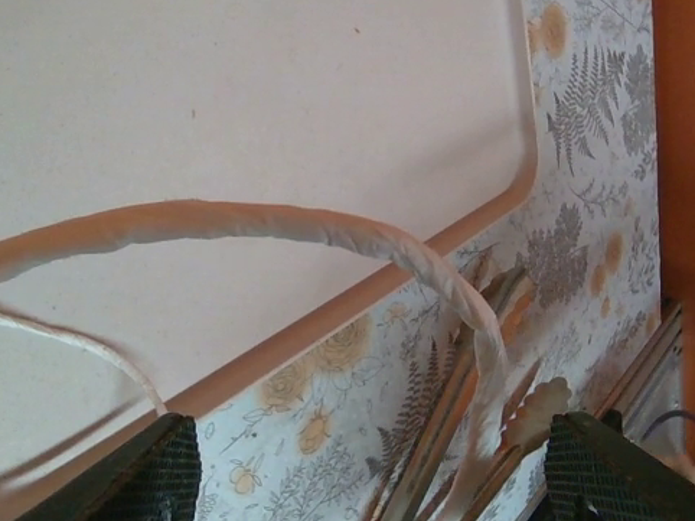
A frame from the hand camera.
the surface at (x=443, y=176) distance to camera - 34.5 centimetres
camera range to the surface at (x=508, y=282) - 38.8 centimetres
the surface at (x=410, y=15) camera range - 30.7 centimetres
